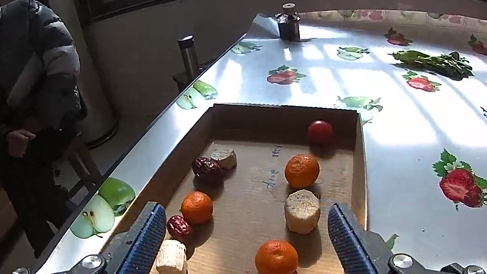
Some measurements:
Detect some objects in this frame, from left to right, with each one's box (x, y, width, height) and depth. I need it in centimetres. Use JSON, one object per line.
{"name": "dried red date", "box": [167, 215, 25, 26], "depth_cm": 23.5}
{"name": "black cylindrical container", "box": [178, 35, 22, 48], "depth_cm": 117.8}
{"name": "orange tangerine", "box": [181, 191, 32, 34], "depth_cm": 24.6}
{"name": "dried red date", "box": [192, 157, 31, 29], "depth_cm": 28.9}
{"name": "white yam piece", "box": [210, 147, 27, 24], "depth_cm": 31.1}
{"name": "black cylindrical container", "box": [277, 3, 23, 38], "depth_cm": 67.6}
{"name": "white yam piece", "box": [284, 190, 36, 44], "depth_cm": 22.0}
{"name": "orange tangerine", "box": [285, 154, 35, 35], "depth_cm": 26.3}
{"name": "red tomato", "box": [307, 120, 27, 26], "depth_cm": 31.8}
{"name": "green leafy vegetable", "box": [391, 50, 82, 31], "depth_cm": 42.8}

